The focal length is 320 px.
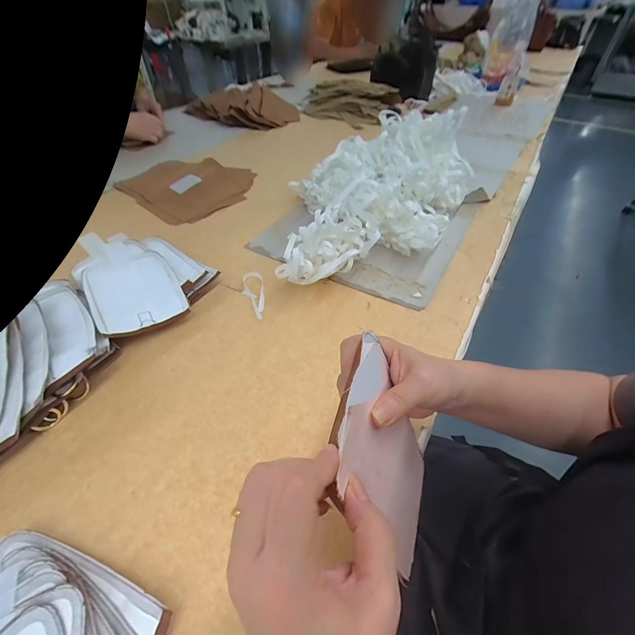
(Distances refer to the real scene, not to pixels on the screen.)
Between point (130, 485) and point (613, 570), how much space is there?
1.299 ft

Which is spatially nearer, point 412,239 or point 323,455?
point 323,455

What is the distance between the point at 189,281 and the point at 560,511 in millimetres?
528

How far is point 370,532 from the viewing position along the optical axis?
15.9 centimetres

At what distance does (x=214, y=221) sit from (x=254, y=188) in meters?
0.158

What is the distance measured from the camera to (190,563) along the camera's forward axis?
0.287 metres

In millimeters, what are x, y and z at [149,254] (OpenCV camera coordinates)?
(-298, -112, 560)

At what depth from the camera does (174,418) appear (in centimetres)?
38.2

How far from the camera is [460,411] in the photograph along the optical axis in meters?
0.293

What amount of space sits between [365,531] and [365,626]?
3.4 cm

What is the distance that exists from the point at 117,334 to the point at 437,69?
1.516 metres

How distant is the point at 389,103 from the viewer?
105.6cm

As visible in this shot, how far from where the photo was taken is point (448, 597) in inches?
12.15

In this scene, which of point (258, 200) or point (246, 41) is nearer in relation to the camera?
point (258, 200)

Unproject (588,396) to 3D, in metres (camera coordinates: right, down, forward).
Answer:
(0.250, 0.073, 0.291)

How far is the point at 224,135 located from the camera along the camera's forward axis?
1.003 metres

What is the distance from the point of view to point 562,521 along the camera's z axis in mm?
242

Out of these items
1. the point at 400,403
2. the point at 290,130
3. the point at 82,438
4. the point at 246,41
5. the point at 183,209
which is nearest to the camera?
the point at 400,403

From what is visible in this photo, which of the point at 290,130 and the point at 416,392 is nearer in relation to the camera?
the point at 416,392

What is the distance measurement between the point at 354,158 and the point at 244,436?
1.800 feet

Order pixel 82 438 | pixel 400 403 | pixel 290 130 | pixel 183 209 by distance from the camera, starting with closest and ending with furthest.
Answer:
1. pixel 400 403
2. pixel 82 438
3. pixel 183 209
4. pixel 290 130

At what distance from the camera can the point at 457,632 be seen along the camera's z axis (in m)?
0.283

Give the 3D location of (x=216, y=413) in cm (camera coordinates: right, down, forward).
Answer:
(-12.4, 11.8, 38.7)
